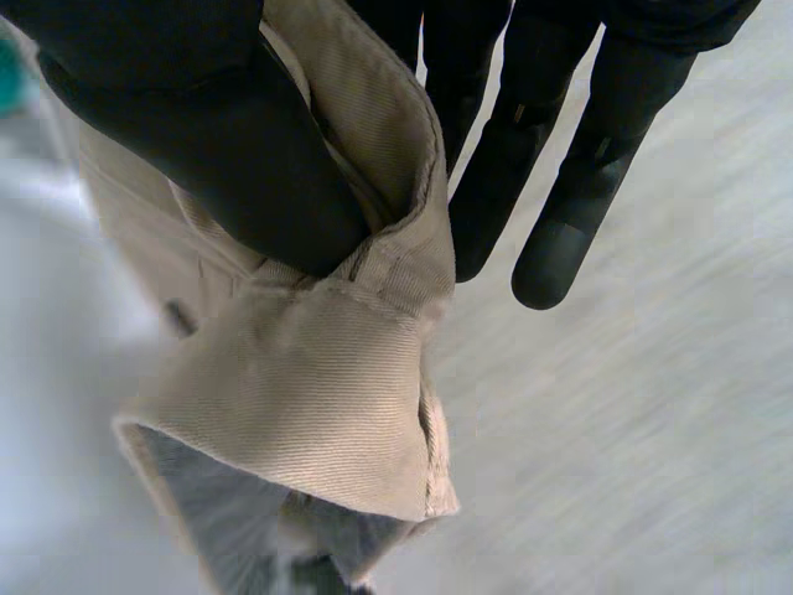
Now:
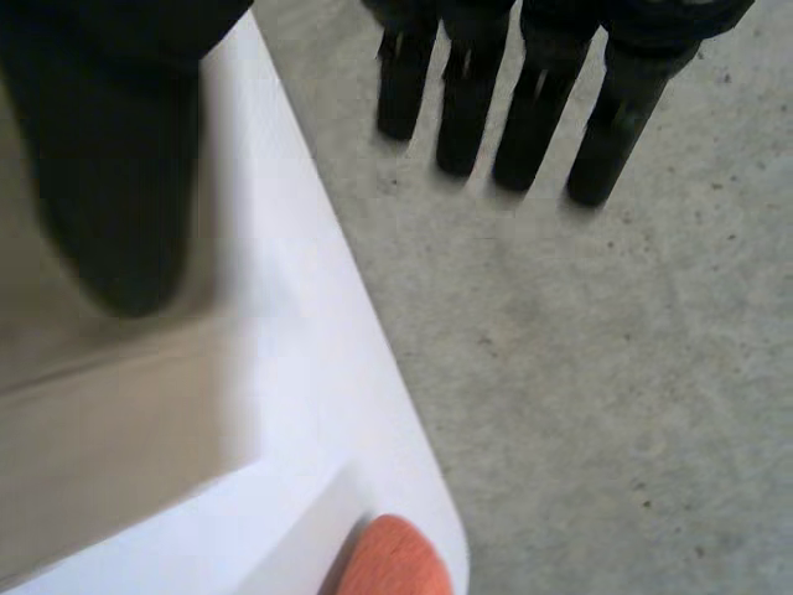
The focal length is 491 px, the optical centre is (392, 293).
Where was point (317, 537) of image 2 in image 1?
out of view
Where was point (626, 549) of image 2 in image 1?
out of view
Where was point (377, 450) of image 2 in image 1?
out of view
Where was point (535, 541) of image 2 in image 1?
out of view
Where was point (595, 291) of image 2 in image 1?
[579, 559]
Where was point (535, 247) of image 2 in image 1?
[504, 520]
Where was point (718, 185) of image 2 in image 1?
[659, 428]
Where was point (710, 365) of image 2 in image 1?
out of view
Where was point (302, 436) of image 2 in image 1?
out of view
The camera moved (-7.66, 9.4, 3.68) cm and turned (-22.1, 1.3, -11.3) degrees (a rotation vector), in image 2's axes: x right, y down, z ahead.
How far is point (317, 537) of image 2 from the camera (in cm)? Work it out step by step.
In image 1: out of view, so can't triangulate
Estimated depth ≈ 30.4 cm
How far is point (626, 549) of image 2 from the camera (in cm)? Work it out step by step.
In image 1: out of view, so can't triangulate
Estimated depth ≈ 54.7 cm
